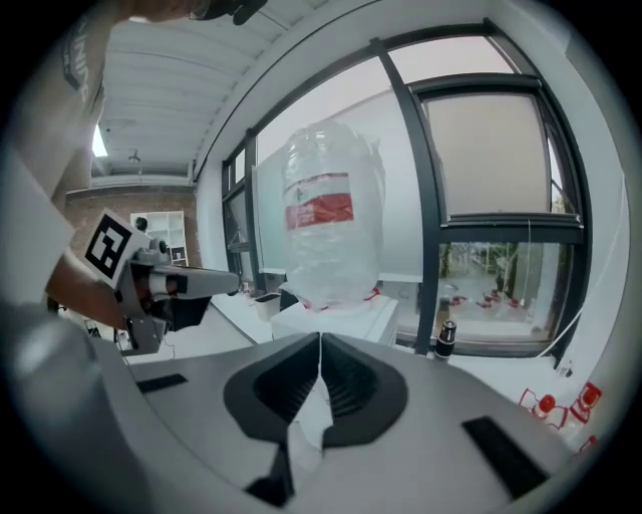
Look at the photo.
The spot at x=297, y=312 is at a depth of 411 mm.
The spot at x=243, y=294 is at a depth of 2015 mm.
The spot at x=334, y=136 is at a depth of 275 mm.
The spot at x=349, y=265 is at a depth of 306 mm.
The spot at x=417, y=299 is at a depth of 818 mm.
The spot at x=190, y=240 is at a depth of 2431 mm.
